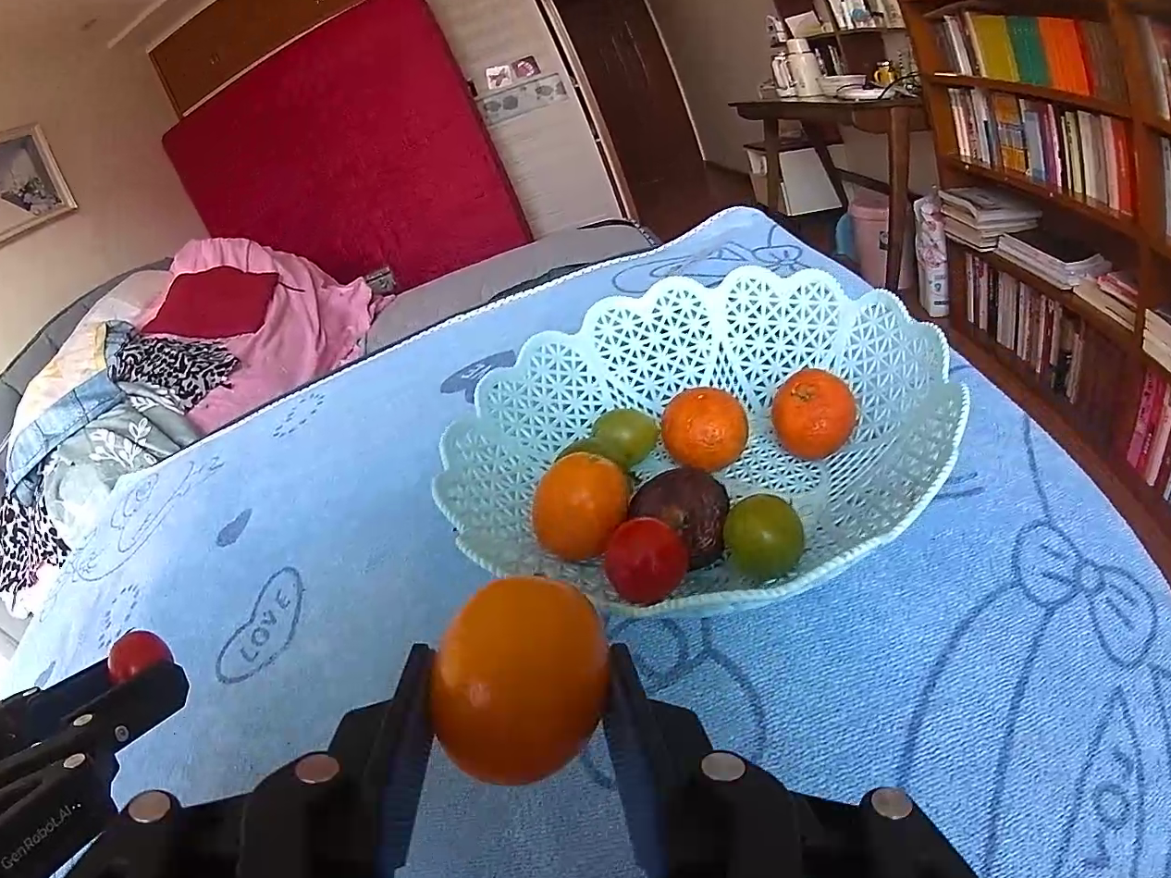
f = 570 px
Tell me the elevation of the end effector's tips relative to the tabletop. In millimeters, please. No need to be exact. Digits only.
68
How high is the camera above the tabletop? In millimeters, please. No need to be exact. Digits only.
174
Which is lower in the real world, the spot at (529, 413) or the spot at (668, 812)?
spot at (529, 413)
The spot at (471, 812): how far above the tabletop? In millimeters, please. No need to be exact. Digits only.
0
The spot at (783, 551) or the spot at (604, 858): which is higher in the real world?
spot at (783, 551)
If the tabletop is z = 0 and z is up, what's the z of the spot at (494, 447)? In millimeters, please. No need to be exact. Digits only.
32
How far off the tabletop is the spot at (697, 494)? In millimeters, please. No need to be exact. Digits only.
27
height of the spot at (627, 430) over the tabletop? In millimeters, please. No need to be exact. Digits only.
17
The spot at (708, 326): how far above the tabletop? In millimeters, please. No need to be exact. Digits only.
22
